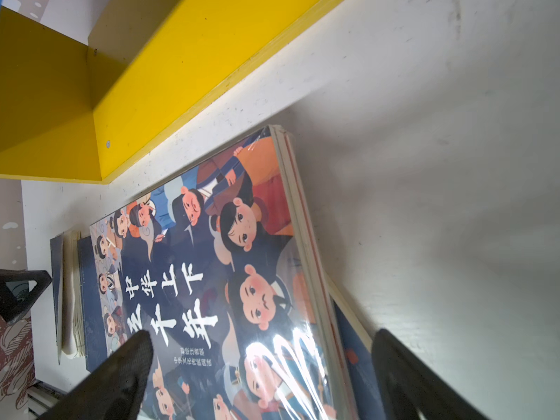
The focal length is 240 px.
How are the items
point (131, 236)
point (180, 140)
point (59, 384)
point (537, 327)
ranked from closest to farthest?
point (537, 327)
point (131, 236)
point (180, 140)
point (59, 384)

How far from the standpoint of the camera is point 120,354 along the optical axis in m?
0.074

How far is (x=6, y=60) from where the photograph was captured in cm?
23.9

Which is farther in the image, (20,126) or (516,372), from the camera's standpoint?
(20,126)

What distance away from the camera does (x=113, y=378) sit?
0.067 m

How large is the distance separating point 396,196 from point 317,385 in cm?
10.4

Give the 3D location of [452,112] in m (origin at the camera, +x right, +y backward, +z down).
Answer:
(0.087, -0.127, -0.047)

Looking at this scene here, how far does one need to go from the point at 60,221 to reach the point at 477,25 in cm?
59.4

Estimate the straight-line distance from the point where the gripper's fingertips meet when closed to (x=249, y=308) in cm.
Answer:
4.8

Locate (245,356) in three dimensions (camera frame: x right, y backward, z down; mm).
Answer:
(-21, -143, 83)

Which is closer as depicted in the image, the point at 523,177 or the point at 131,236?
the point at 523,177

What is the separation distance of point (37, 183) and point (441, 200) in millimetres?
716

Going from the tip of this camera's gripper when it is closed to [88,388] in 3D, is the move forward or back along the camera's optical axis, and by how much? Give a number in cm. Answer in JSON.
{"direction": "back", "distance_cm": 3.3}

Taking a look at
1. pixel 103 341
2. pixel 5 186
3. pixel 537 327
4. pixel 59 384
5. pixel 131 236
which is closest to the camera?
pixel 537 327

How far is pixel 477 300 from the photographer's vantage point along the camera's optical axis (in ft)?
0.408

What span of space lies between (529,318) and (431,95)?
10.9cm

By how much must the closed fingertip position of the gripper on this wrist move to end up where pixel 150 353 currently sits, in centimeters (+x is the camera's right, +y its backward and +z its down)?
(-4.4, 0.4, 0.5)

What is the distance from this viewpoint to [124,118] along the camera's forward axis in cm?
26.7

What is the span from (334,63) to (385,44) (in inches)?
1.17

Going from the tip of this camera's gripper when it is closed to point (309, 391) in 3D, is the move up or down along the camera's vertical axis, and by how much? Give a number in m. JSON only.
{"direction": "down", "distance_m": 0.039}

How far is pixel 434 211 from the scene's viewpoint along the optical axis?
0.432ft

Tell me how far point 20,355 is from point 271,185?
82.8cm

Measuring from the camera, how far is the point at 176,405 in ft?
0.569

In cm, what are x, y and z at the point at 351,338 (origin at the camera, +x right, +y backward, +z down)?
(3.9, -13.5, 6.7)

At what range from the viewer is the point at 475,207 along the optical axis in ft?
0.405

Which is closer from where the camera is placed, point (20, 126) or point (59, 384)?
point (20, 126)

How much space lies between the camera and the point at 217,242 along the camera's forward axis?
0.151 meters
